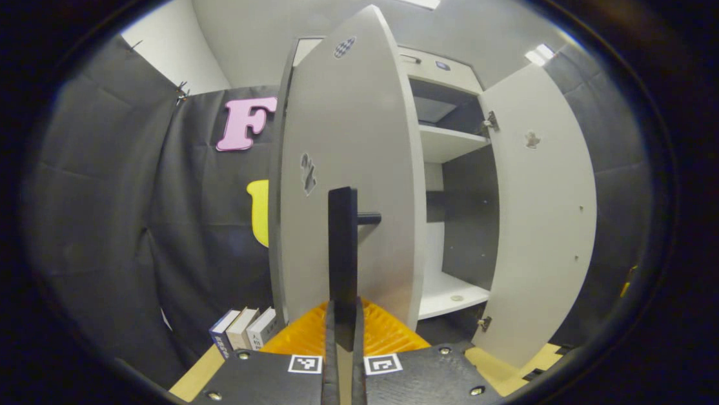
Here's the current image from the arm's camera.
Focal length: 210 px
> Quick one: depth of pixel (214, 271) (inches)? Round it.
22 inches
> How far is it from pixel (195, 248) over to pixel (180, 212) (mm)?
160 millimetres
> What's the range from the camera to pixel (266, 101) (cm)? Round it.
65 centimetres
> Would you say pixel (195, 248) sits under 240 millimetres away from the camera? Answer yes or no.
no
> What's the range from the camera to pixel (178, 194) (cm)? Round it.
53 centimetres
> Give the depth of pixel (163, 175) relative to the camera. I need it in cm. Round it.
51 centimetres
